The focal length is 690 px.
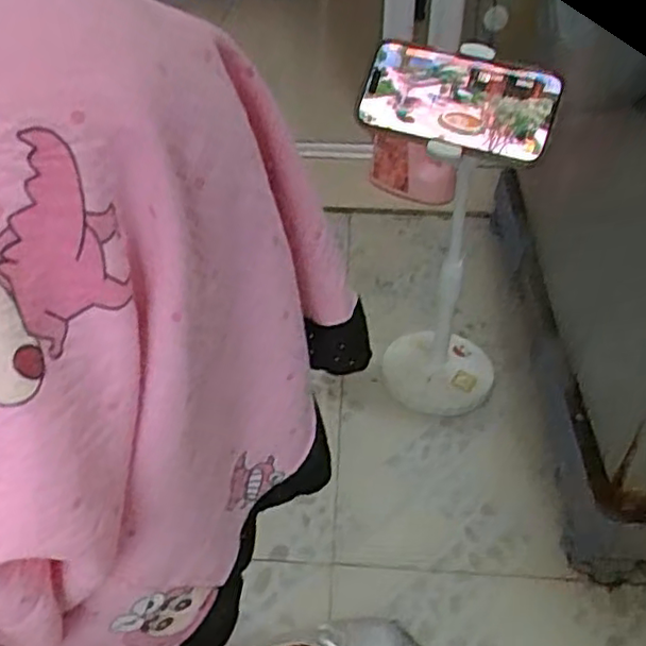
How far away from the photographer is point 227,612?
0.340m

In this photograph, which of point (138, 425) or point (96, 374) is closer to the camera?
point (96, 374)

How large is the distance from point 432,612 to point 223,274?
0.442 m

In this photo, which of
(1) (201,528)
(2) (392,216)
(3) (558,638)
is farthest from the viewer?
(2) (392,216)

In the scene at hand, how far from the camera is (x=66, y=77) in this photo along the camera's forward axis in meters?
0.169

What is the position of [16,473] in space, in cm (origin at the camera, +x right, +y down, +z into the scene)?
(-7.9, 3.9, 17.8)

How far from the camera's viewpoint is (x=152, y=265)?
19.4cm

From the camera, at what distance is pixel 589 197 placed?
0.906 meters

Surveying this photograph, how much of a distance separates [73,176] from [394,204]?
0.891 meters

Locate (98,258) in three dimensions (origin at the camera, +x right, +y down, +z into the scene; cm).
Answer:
(-5.9, -1.7, 18.2)

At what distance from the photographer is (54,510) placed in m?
0.186

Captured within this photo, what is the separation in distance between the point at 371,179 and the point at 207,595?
850 mm

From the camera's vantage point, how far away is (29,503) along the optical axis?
18.1 centimetres

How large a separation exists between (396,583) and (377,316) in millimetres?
335

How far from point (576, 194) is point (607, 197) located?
0.124ft

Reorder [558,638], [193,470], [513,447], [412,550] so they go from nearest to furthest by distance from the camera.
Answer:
[193,470] → [558,638] → [412,550] → [513,447]

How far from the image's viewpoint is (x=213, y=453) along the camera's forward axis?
0.263 m

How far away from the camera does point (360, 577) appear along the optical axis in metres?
0.590

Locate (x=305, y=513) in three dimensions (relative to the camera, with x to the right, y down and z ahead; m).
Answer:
(-0.016, 0.175, 0.633)

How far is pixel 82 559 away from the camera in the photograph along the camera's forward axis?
203 millimetres

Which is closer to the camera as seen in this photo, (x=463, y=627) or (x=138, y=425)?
(x=138, y=425)

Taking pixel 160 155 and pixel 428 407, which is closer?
pixel 160 155

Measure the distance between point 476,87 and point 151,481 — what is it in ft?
1.281
